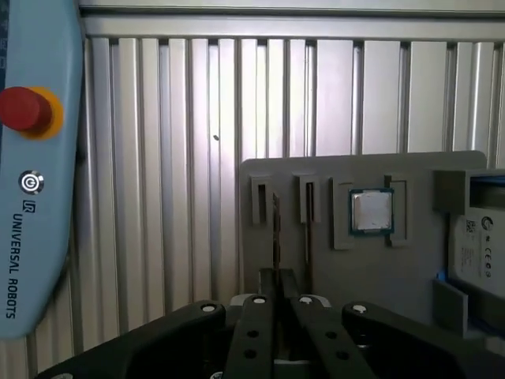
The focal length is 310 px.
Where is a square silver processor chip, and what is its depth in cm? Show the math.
Location: (371, 212)
Opposite edges: (371, 189), (371, 233)
Span in pixels = 233 - 189 = 44 px
Physical span ≈ 3.5 cm
Distance from the camera = focal length · physical span / span in pixels = 310 · 3.5 / 44 = 24.7 cm
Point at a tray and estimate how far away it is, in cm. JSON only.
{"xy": [316, 261], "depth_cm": 25.7}
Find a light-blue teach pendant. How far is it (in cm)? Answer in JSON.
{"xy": [35, 158], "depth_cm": 22.1}
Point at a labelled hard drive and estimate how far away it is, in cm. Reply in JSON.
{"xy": [477, 245], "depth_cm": 22.4}
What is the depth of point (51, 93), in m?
0.22
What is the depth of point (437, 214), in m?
0.26
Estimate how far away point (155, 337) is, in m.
0.09
